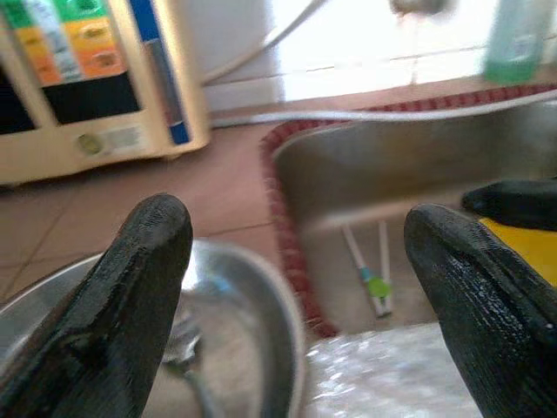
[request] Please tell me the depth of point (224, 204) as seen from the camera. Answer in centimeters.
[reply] Approximately 29.2 centimeters.
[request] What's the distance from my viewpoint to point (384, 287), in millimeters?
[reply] Approximately 397 millimeters.
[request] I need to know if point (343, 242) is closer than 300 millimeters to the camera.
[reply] No.
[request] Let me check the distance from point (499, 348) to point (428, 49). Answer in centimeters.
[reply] Approximately 50.0 centimeters.
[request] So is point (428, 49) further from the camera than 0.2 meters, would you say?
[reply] Yes.
